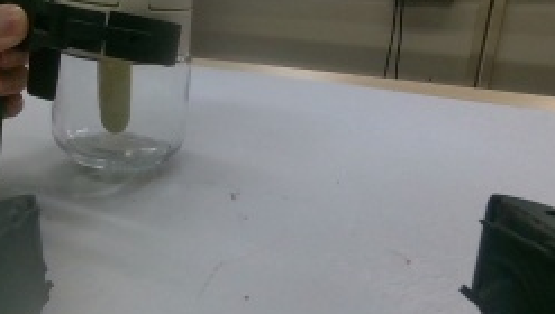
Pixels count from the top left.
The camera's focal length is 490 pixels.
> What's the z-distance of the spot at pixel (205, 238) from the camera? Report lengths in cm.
24.7 cm
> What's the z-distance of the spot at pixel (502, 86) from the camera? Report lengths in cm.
149.0 cm
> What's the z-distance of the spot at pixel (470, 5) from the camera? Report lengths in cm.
144.0 cm
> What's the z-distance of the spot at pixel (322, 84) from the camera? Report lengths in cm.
47.5 cm
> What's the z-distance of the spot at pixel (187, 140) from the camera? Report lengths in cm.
36.0 cm
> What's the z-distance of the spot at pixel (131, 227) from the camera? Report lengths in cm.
25.6 cm
